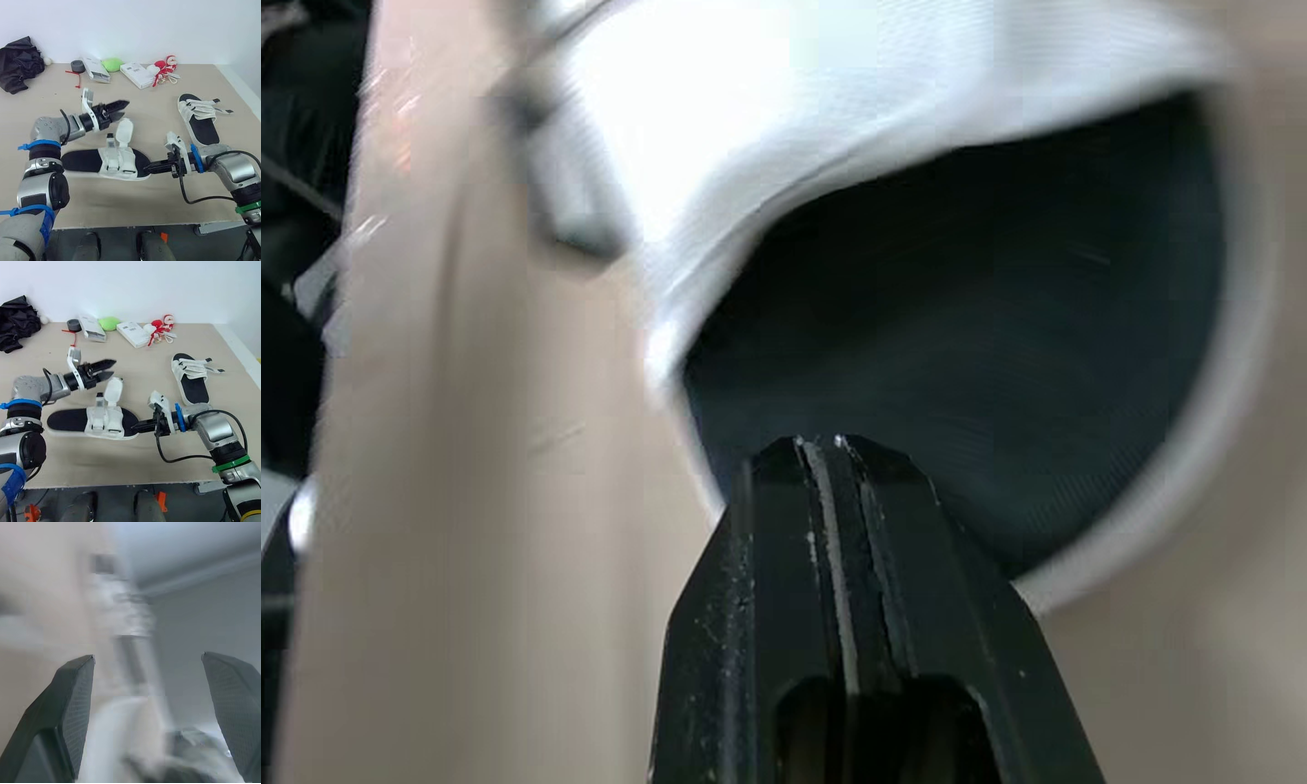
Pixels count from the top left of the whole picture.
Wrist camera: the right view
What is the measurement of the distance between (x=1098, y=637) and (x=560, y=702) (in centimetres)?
8.1

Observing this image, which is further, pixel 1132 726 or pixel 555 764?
pixel 555 764

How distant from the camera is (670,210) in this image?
0.105m

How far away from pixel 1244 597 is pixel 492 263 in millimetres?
169

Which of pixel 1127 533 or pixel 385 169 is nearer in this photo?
pixel 1127 533

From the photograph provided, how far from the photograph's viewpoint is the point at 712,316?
118 millimetres

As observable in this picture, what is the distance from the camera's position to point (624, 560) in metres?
0.121

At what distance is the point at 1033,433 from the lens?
93 mm

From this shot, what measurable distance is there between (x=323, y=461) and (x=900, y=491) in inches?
6.09

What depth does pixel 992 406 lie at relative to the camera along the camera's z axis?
0.095m

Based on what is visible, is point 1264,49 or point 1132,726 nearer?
point 1132,726

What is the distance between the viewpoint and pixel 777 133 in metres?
0.095

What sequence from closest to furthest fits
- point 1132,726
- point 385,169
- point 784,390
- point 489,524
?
point 1132,726 < point 784,390 < point 489,524 < point 385,169

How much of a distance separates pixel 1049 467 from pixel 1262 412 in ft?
0.096

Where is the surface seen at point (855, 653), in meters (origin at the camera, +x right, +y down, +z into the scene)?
(0.006, 0.021, 0.057)

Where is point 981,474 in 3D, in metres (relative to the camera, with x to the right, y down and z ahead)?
(0.025, 0.010, 0.091)

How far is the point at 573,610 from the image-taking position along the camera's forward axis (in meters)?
0.121

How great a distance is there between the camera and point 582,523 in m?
0.129

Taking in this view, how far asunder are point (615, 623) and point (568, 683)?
1.2 centimetres

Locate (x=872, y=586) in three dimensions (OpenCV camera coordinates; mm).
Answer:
(8, 17, 62)

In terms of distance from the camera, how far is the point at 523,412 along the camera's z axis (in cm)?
14.9

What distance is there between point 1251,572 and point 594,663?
9.4cm

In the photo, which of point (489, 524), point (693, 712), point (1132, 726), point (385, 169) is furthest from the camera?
point (385, 169)
